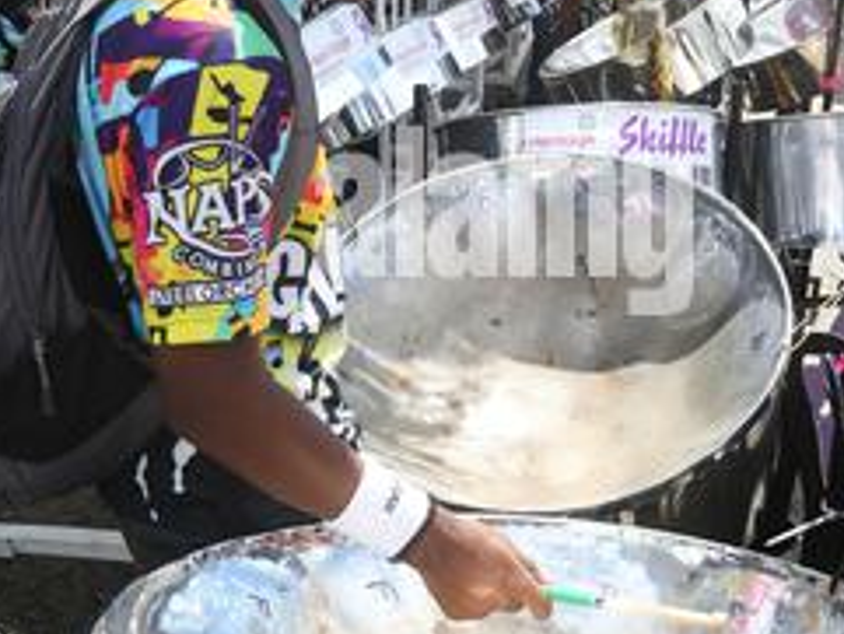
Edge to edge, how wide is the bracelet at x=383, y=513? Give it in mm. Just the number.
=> 51
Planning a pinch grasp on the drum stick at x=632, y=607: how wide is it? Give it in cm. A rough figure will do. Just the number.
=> 1
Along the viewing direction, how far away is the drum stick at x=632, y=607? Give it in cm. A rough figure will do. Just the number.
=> 152
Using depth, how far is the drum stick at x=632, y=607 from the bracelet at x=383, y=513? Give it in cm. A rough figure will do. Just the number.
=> 25
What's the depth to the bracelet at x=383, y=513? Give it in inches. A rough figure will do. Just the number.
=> 54
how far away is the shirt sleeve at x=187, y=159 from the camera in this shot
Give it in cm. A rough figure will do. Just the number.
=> 126
